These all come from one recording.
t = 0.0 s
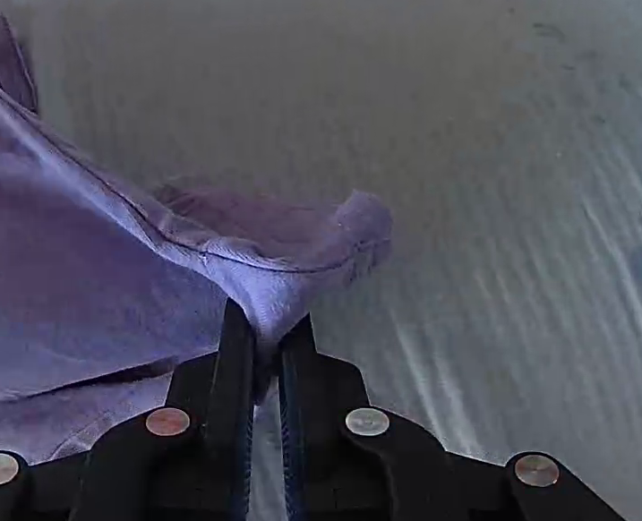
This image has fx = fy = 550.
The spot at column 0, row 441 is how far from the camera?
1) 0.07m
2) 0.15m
2
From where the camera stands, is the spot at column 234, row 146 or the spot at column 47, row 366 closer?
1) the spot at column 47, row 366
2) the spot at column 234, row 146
1
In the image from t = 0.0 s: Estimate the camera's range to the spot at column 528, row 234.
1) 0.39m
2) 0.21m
2
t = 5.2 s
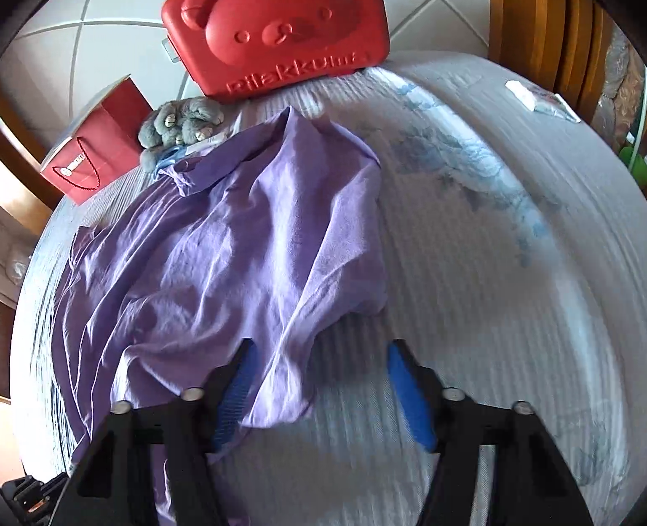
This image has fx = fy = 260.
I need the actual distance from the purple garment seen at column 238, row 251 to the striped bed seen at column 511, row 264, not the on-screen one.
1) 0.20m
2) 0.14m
1
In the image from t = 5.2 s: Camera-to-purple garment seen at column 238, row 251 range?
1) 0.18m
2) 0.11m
1
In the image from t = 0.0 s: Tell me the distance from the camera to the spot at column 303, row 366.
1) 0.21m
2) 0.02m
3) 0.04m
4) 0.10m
4
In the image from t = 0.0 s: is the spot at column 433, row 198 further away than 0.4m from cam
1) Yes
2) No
2
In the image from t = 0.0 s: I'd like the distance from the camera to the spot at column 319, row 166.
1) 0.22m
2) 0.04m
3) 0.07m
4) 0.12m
1
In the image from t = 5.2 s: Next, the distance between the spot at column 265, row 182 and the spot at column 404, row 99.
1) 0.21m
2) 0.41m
1
